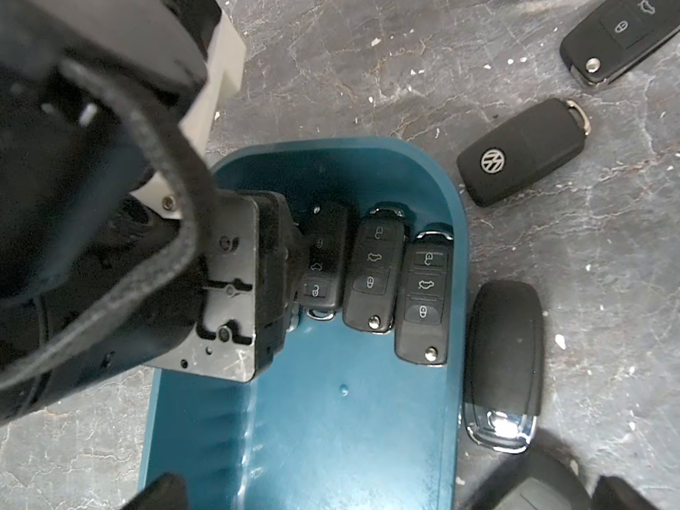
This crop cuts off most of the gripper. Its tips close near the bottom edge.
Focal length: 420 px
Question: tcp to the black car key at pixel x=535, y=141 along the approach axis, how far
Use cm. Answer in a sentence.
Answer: I'd say 16.0 centimeters.

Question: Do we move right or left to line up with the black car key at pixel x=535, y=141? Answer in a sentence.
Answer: It's right for the black car key at pixel x=535, y=141.

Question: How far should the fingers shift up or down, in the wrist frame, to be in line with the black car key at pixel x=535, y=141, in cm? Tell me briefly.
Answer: 3.9 centimeters up relative to the gripper axis.

